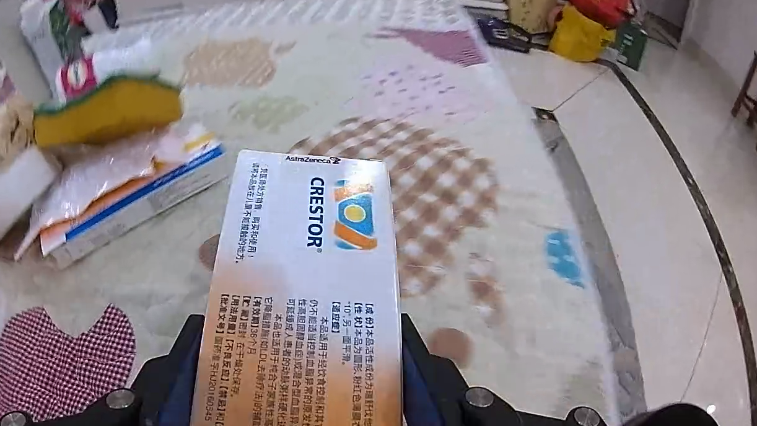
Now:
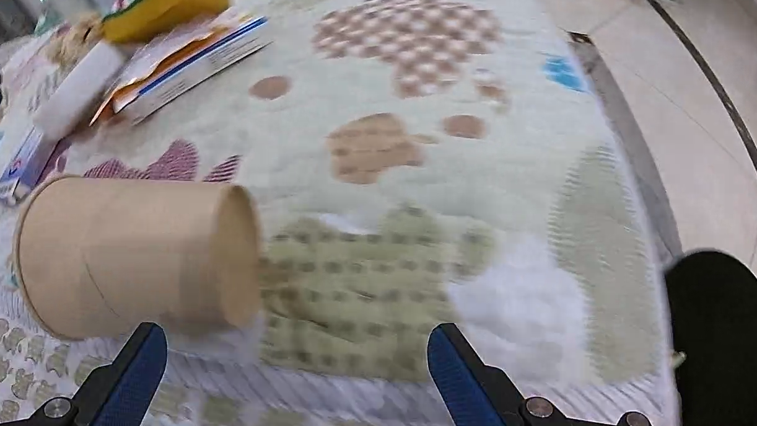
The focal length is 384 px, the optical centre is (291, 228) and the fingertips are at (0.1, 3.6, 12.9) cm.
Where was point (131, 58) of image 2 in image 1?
[63, 176]
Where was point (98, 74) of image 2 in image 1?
[24, 193]
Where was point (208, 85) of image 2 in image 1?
[149, 230]
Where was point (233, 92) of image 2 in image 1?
[177, 250]
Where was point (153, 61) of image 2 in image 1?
[86, 195]
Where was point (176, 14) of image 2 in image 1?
[116, 129]
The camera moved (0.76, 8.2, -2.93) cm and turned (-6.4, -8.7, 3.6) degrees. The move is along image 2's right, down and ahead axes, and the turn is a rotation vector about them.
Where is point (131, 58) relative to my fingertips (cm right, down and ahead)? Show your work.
In image 1: (63, 176)
Lens distortion: too large to triangulate
Estimated depth ≈ 26.1 cm
Right of the camera ≈ -12.5 cm
Down from the camera ≈ -13.3 cm
From the fingertips = (right, down, depth) − fingertips = (-12.5, -13.3, 26.1) − (0.1, 3.6, 12.9) = (-12.6, -16.9, 13.2) cm
Is that point where the fingertips would close? no
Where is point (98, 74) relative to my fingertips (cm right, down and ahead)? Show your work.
In image 1: (24, 193)
Lens distortion: too large to triangulate
Estimated depth ≈ 25.4 cm
Right of the camera ≈ -15.1 cm
Down from the camera ≈ -12.0 cm
From the fingertips = (right, down, depth) − fingertips = (-15.1, -12.0, 25.4) − (0.1, 3.6, 12.9) = (-15.2, -15.6, 12.5) cm
Is that point where the fingertips would close? no
